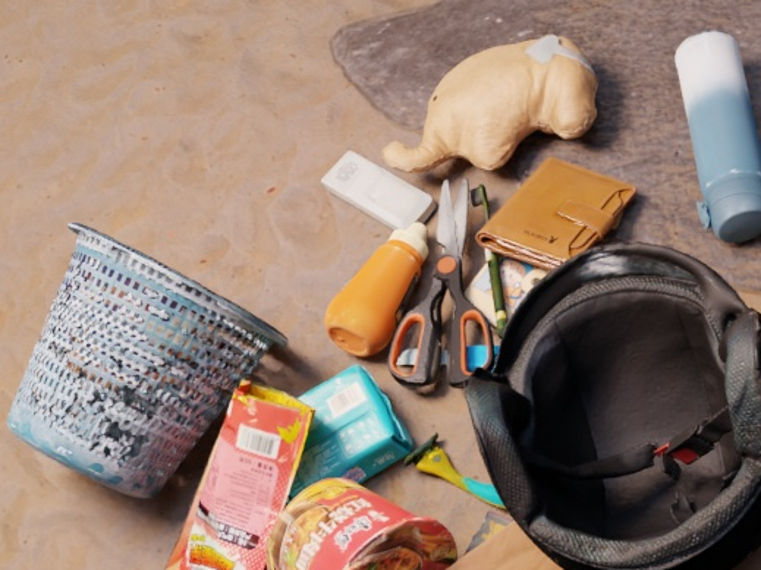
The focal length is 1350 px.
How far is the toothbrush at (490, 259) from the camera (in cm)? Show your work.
Edges: (477, 185), (503, 328)
Actual size across the view ≈ 13.8 cm
Apparent size = sqrt((503 - 477)^2 + (328 - 185)^2) = 145 px
Depth = focal length * actual size / apparent size = 1350 * 13.8 / 145 = 128.5 cm
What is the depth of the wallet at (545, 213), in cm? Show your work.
Edges: (476, 238), (635, 191)
Actual size across the view ≈ 15.8 cm
Apparent size = sqrt((635 - 476)^2 + (238 - 191)^2) = 166 px
Depth = focal length * actual size / apparent size = 1350 * 15.8 / 166 = 128.5 cm
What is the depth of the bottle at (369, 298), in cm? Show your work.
Edges: (415, 221), (356, 357)
Actual size across the view ≈ 14.3 cm
Apparent size = sqrt((415 - 356)^2 + (357 - 221)^2) = 148 px
Depth = focal length * actual size / apparent size = 1350 * 14.3 / 148 = 130.4 cm
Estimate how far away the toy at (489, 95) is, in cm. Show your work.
Edges: (382, 159), (596, 75)
Actual size across the view ≈ 23.2 cm
Apparent size = sqrt((596 - 382)^2 + (159 - 75)^2) = 230 px
Depth = focal length * actual size / apparent size = 1350 * 23.2 / 230 = 136.2 cm
